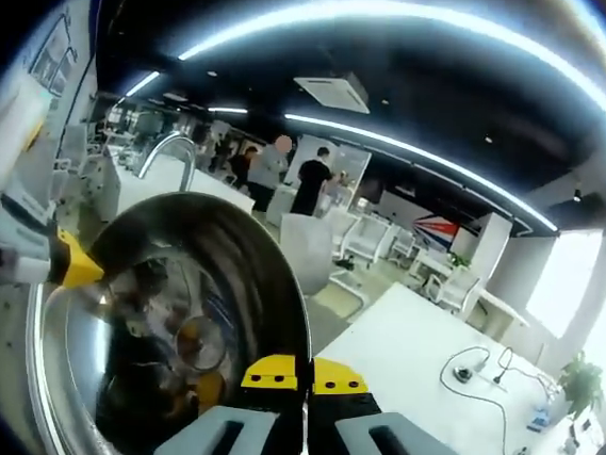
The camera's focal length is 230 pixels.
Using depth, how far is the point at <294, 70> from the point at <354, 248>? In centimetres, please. 287.4 cm
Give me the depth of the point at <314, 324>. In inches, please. 44.4 in
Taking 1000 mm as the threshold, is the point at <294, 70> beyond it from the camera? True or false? true
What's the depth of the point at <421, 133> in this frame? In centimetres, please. 322.6 cm
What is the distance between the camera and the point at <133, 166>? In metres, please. 1.393 m
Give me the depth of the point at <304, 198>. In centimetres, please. 373.7 cm
